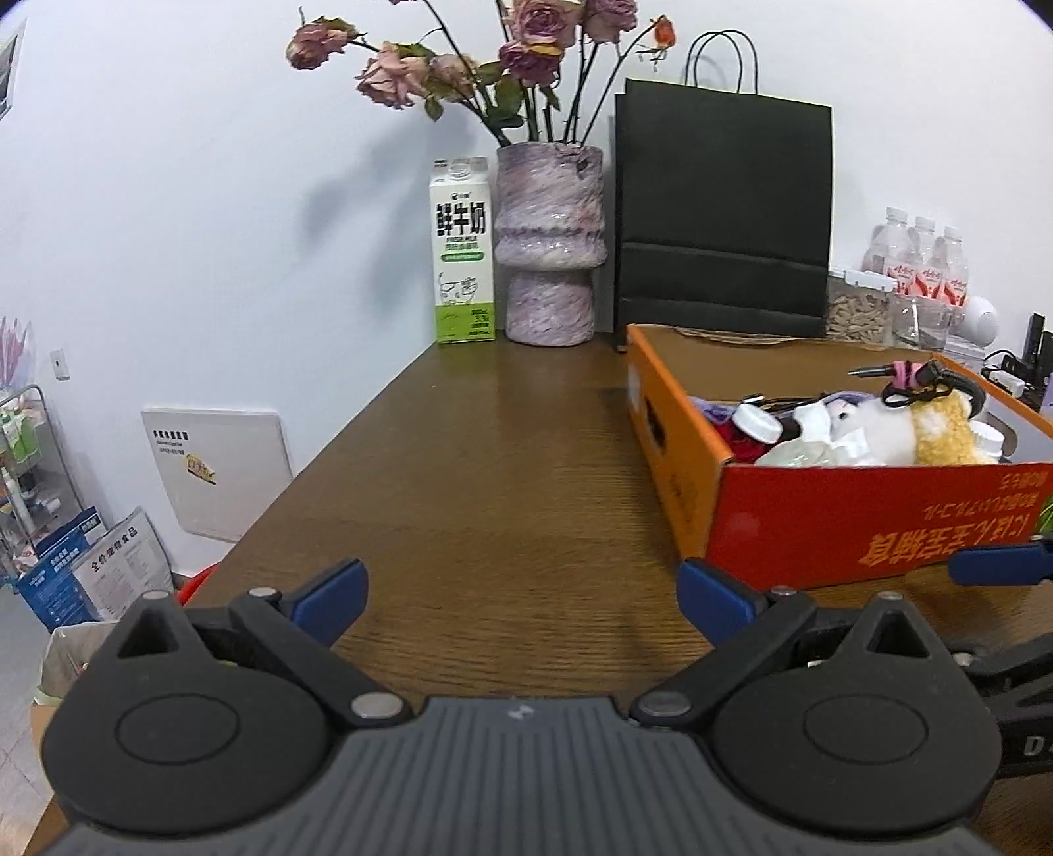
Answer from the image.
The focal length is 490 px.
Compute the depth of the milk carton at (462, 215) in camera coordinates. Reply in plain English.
The milk carton at (462, 215) sits 53 centimeters from the camera.
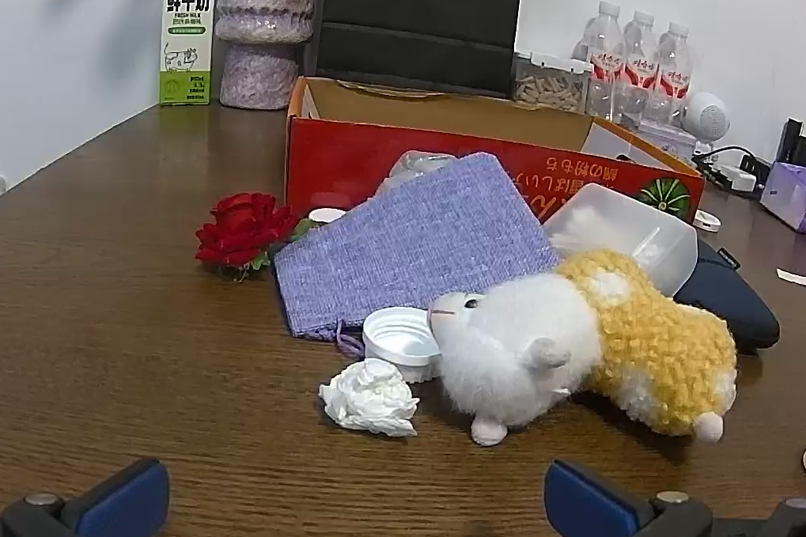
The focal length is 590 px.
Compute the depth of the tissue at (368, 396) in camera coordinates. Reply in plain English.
The tissue at (368, 396) sits 22 centimeters from the camera.
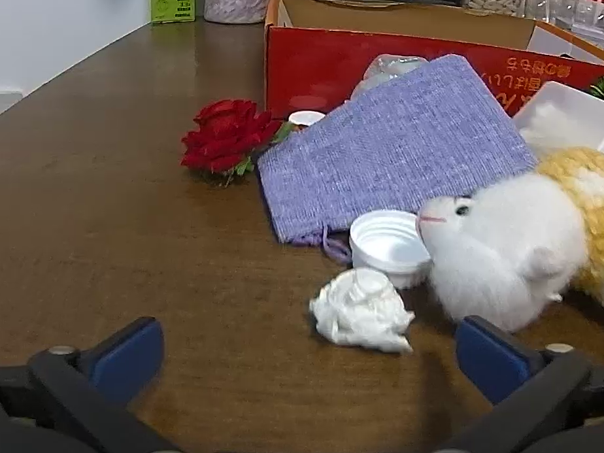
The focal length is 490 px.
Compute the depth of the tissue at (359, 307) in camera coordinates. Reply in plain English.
The tissue at (359, 307) sits 18 centimeters from the camera.
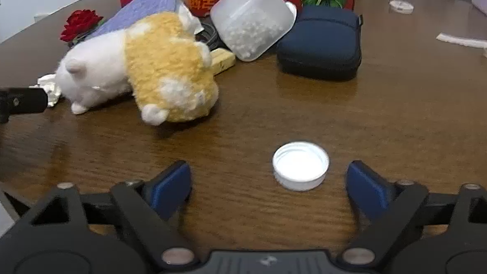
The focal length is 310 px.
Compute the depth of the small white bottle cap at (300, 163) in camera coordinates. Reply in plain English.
The small white bottle cap at (300, 163) sits 16 centimeters from the camera.
